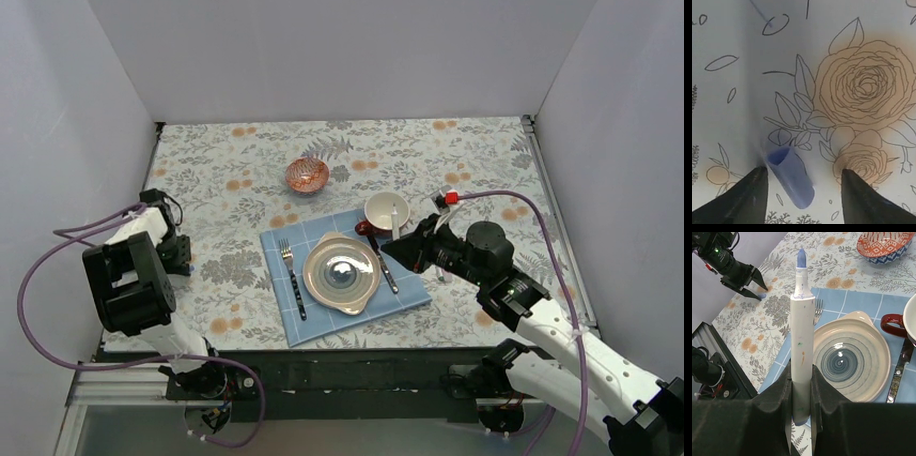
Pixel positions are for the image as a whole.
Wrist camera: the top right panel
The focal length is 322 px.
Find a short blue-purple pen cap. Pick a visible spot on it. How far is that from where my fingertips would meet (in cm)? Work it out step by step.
Where the fingertips would meet: at (802, 175), depth ≈ 14.9 cm
Short blue-purple pen cap: at (791, 176), depth ≈ 14.5 cm
Forward = object depth - fingertip depth = 14.5 - 14.9 = -0.4 cm
Right of the fingertips ≈ -0.5 cm
Down from the fingertips ≈ 0.0 cm
Straight-line distance = √(forward² + right² + down²) = √((-0.4)² + (-0.5)² + 0.0²) = 0.6 cm
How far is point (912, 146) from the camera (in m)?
0.147
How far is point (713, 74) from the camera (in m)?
0.120
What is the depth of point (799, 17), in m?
0.111
